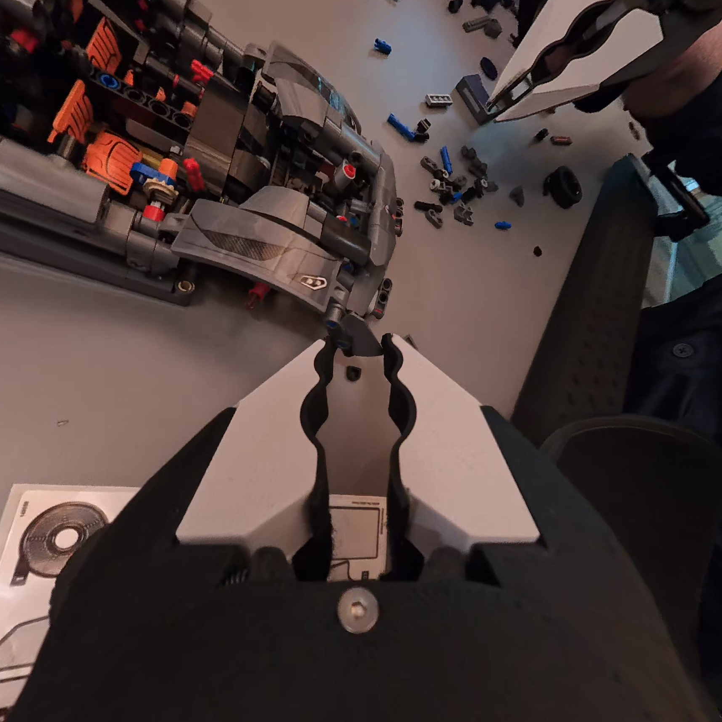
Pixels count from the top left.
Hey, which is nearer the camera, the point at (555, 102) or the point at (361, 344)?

The point at (361, 344)

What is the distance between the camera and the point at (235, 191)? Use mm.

139 mm

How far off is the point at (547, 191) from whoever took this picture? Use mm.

369 mm

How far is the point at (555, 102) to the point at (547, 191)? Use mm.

146 mm

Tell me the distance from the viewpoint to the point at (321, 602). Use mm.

48 mm

